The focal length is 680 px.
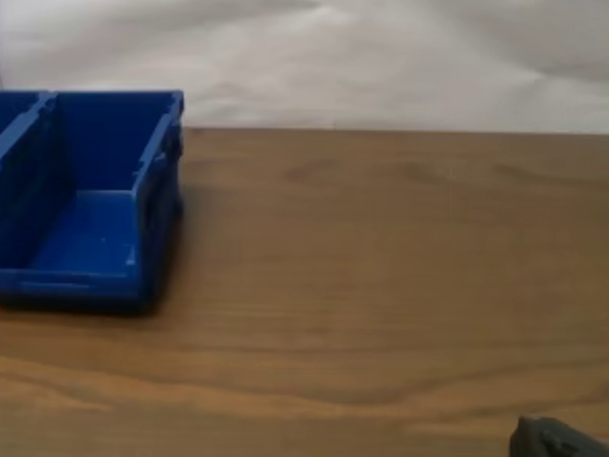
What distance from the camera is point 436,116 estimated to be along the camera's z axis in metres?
0.604

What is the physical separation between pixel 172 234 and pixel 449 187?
8.60 inches

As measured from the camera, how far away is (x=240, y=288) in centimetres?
41.5

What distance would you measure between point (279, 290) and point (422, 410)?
115 millimetres

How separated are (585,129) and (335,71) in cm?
22.4

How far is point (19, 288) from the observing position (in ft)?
1.191

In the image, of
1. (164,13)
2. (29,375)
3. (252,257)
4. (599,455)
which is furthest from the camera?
(164,13)

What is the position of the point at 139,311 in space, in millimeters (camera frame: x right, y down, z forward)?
(-98, 49, 391)

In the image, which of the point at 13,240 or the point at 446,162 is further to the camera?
the point at 446,162

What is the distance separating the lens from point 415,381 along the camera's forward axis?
35.8cm

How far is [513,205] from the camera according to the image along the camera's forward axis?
52.0 cm

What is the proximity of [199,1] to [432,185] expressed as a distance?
23.5cm

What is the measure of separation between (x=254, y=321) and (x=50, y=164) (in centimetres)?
18.3

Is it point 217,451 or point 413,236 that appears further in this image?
point 413,236

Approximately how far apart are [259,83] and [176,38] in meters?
0.079

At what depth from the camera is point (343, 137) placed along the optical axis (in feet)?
2.009

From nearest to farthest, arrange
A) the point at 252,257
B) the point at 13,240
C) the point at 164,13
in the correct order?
the point at 13,240, the point at 252,257, the point at 164,13

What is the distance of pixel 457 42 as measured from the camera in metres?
0.562

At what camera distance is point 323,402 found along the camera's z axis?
340 mm

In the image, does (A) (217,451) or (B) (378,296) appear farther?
(B) (378,296)

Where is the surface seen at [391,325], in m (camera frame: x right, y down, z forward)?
(0.047, 0.055, 0.396)

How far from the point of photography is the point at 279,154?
22.79 inches

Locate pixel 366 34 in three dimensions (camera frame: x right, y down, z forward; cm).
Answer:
(4.8, -15.6, 55.3)
